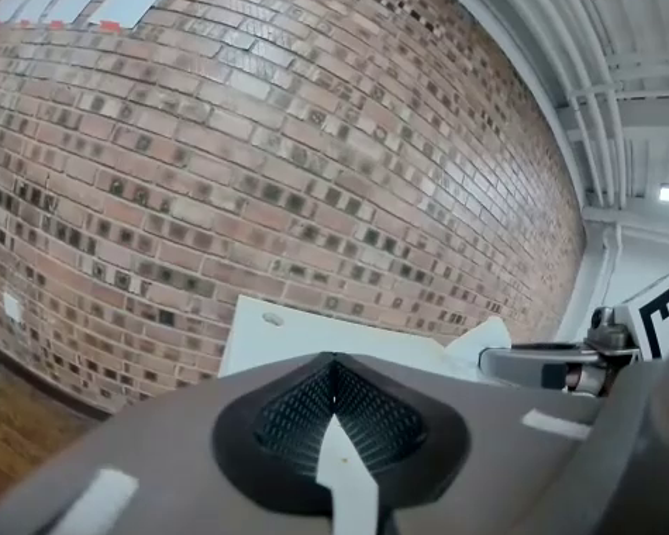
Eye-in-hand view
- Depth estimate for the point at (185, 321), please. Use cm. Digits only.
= 51.6
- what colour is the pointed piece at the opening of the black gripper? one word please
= white
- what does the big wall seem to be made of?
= it looks like it's made of bricks.
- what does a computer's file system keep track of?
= where files are stored
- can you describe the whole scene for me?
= it's a wide, curved view of an indoor space with a large patterned wall in reddish, tan and dark tones. a black gripper part with textured inner faces sits on a grey surface in front, with a flat white panel behind it. white pipes run along the ceiling at the upper right, and some metal hardware is at the right.
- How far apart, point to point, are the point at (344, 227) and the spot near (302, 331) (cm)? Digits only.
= 31.1
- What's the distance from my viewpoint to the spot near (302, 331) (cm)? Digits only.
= 51.0
